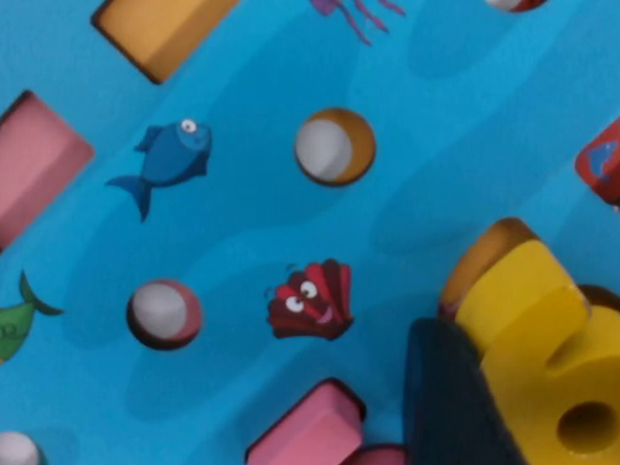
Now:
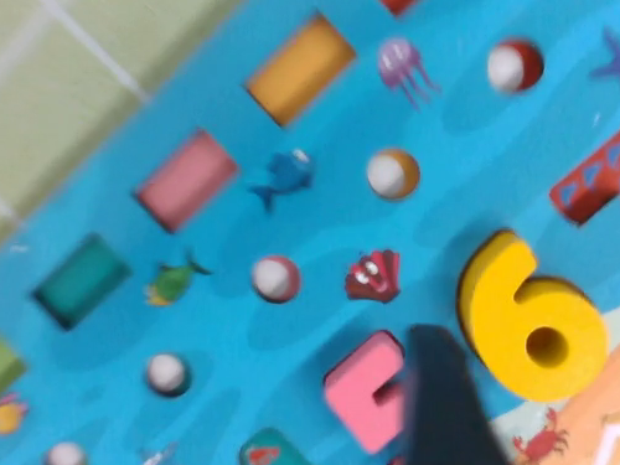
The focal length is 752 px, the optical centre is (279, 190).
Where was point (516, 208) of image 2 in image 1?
[526, 188]
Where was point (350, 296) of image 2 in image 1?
[277, 333]
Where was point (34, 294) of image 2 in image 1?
out of view
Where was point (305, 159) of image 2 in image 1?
[198, 132]
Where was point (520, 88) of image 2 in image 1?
[526, 4]
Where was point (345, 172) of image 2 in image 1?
[261, 149]
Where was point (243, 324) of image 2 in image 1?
[121, 384]
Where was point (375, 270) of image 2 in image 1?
[312, 292]
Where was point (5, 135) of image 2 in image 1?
out of view
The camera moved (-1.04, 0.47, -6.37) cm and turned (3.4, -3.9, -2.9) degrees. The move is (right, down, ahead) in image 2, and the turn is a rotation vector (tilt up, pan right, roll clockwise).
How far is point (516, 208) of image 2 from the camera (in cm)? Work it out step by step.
Same point in image 1: (526, 188)
Lens distortion: small
Without the rotation = (526, 188) rotated by (-3.4, 3.9, 2.9) degrees = (583, 247)
Shift in x = 583 - 516 = 67 px
Pixels from centre = 583 - 279 = 304 px
Depth = (focal length · move right - pixels from centre · move ahead) / shift = (752 · (-1.04) - 304 · (-6.37)) / 67 = (-782.08 - (-1936.48)) / 67 = 1154.4 / 67 = 17.2 cm
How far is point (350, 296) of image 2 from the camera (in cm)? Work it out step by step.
Same point in image 1: (277, 333)
Lens distortion: small
Without the rotation = (277, 333) rotated by (-3.4, 3.9, 2.9) degrees = (320, 381)
Shift in y = 381 - 296 = 85 px
Pixels from centre = 381 - 190 = 191 px
Depth = (focal length · move down - pixels from centre · move ahead) / shift = (752 · 0.47 - 191 · (-6.37)) / 85 = (353.44 - (-1216.67)) / 85 = 1570.11 / 85 = 18.5 cm
